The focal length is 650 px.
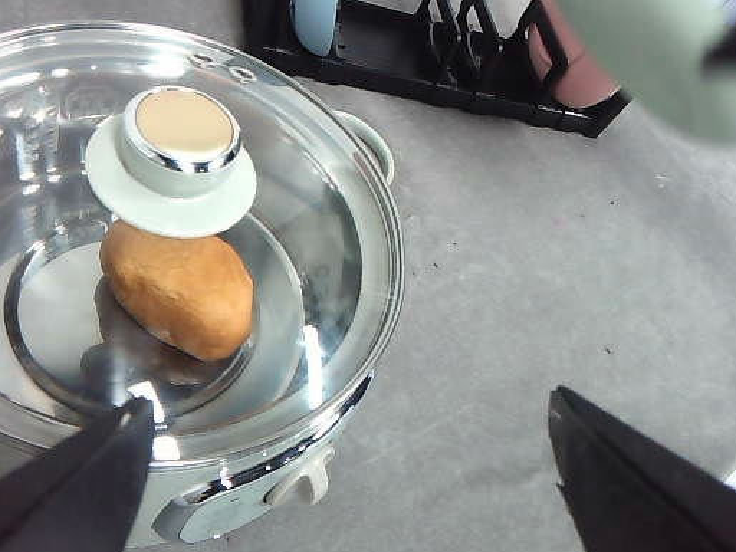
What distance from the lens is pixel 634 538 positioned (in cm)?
9.6

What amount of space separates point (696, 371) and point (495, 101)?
325 mm

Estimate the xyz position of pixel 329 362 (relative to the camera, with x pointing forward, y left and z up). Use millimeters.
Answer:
(309, 18, -41)

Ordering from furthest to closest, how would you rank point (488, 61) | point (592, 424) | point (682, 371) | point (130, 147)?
1. point (488, 61)
2. point (682, 371)
3. point (130, 147)
4. point (592, 424)

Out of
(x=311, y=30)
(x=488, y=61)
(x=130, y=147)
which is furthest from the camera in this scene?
(x=488, y=61)

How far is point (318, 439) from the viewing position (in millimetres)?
287

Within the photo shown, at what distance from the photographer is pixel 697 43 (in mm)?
255

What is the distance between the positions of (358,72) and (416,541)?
16.38 inches

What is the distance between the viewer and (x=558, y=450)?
12.2 centimetres

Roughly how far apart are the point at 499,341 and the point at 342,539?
206mm

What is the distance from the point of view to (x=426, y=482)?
0.44 meters

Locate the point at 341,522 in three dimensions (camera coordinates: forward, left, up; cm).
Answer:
(40.4, 1.6, -14.9)

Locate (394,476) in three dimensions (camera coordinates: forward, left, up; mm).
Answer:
(433, -17, -131)

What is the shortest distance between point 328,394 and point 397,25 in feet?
1.72

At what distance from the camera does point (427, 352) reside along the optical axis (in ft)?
1.63

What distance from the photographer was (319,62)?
60.1 centimetres

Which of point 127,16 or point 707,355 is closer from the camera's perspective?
point 127,16

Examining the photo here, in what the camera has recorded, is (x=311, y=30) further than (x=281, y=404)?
Yes

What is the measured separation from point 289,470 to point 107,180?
0.15 metres

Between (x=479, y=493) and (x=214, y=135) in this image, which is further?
(x=479, y=493)

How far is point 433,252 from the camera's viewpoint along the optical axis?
0.55 m

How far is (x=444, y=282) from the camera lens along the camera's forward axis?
1.776 ft

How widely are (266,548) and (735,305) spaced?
53.7 cm
